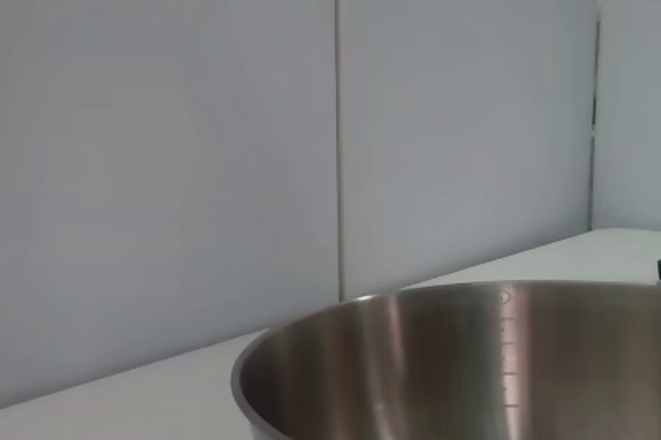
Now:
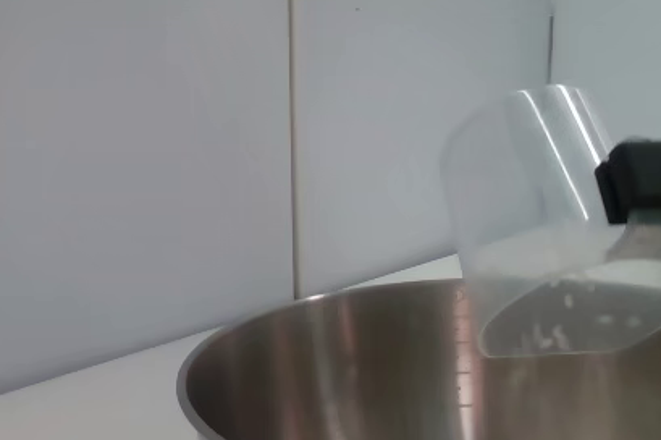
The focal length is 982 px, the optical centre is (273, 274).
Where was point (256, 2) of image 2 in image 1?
[308, 10]
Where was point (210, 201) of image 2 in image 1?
[262, 205]
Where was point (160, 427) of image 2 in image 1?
[213, 424]
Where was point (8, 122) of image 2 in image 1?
[69, 128]
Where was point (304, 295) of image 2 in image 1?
[351, 296]
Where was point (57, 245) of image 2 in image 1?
[114, 247]
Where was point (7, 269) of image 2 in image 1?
[66, 270]
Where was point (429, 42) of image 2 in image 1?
[479, 48]
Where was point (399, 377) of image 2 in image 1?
[447, 377]
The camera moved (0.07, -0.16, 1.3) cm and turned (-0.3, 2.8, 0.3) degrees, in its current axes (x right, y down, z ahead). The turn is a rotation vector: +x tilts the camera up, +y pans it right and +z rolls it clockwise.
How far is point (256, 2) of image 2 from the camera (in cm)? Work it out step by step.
Match in image 1: (308, 10)
Lens distortion: small
Corrected for the turn = (308, 10) rotated by (0.3, -2.8, -0.3) degrees = (259, 5)
Disparity in x = 259 - 256 = 3 px, too small to triangulate
Estimated depth ≈ 64.6 cm
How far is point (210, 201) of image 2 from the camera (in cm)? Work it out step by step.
Match in image 1: (262, 205)
Lens distortion: small
Corrected for the turn = (262, 205) rotated by (0.3, -2.8, -0.3) degrees = (214, 200)
Disparity in x = 214 - 210 = 4 px, too small to triangulate
Estimated depth ≈ 64.6 cm
